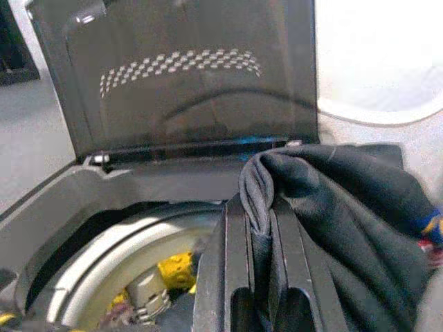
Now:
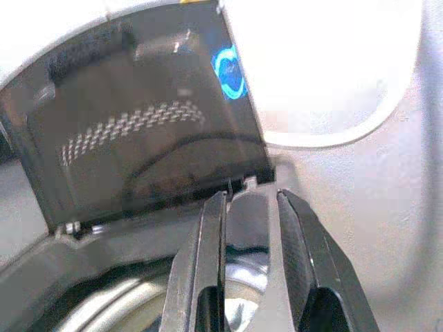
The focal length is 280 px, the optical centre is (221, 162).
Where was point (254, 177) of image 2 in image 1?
[299, 141]
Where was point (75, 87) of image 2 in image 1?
[127, 11]
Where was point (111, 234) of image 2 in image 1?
[142, 172]
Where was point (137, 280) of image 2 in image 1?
[157, 218]
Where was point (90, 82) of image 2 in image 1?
[145, 8]
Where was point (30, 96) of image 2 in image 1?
[74, 11]
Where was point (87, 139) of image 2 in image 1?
[131, 68]
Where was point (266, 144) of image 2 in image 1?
[319, 110]
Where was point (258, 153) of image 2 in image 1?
[307, 117]
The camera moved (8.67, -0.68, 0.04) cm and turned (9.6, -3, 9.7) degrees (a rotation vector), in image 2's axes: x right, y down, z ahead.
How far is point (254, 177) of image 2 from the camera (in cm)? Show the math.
Match in image 1: (299, 141)
Lens distortion: small
Without the rotation = (299, 141) rotated by (-9.6, 3, -9.7) degrees = (314, 174)
Shift in x = 314 - 254 = 60 px
Pixels from centre = 314 - 221 = 93 px
Depth = (focal length * move right - pixels from centre * move ahead) / shift = (280 * 8.67 - 93 * 0.04) / 60 = (2427.6 - 3.72) / 60 = 2423.88 / 60 = 40.4 cm
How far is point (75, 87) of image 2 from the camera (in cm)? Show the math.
Match in image 1: (127, 11)
Lens distortion: small
Without the rotation = (127, 11) rotated by (-9.6, 3, -9.7) degrees = (130, 84)
Shift in x = 130 - 75 = 55 px
Pixels from centre = 130 - 221 = -91 px
Depth = (focal length * move right - pixels from centre * move ahead) / shift = (280 * 8.67 - (-91) * 0.04) / 55 = (2427.6 - (-3.64)) / 55 = 2431.24 / 55 = 44.2 cm
